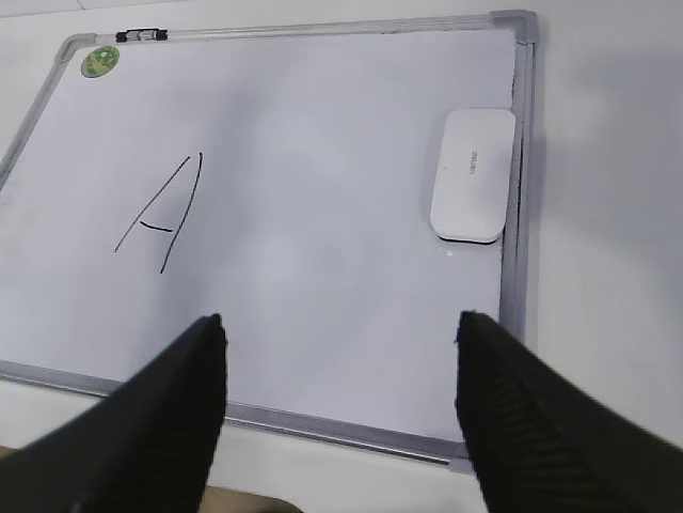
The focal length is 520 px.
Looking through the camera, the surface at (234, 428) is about 16.8 inches away.
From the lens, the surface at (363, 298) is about 17.7 inches away.
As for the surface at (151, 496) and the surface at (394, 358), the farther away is the surface at (394, 358).
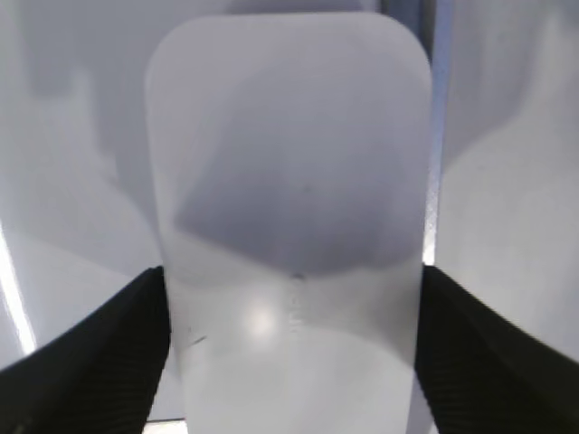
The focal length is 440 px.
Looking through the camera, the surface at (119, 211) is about 5.4 inches away.
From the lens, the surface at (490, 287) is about 6.3 inches away.
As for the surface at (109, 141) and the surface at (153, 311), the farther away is the surface at (109, 141).
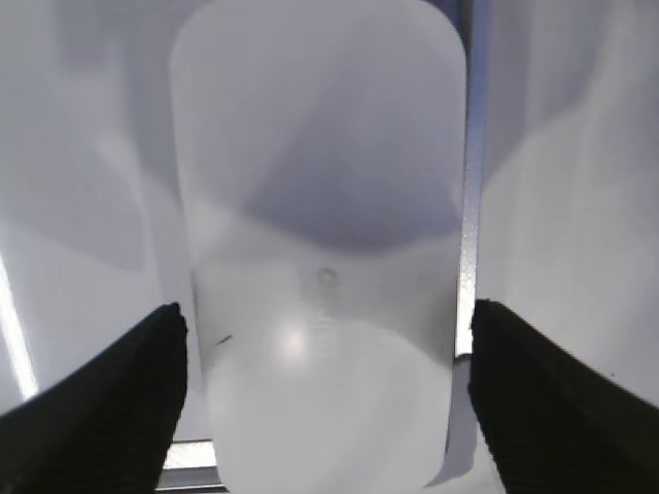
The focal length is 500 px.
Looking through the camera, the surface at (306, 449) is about 5.3 inches away.
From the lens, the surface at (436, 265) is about 4.8 inches away.
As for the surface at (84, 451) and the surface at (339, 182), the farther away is the surface at (339, 182).
